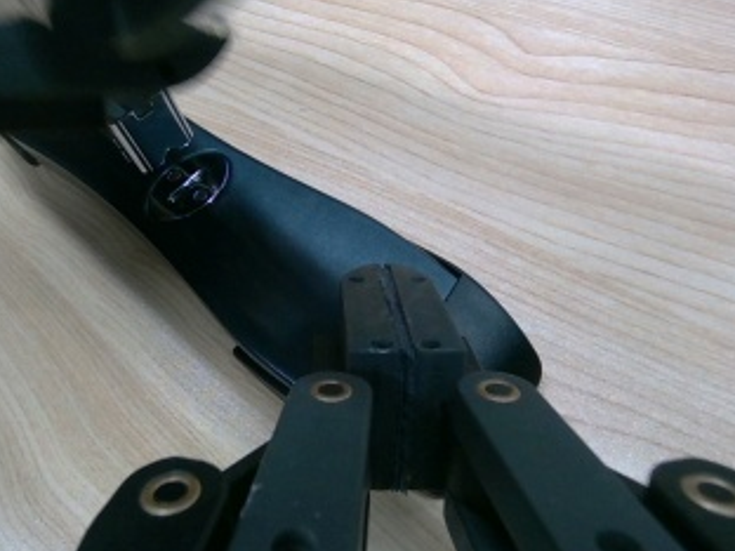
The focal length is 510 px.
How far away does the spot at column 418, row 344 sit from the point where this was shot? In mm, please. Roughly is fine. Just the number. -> 64
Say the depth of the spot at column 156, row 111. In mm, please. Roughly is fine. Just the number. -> 132
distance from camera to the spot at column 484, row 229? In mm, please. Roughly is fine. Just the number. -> 144
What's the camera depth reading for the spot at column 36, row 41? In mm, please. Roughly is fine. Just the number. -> 62
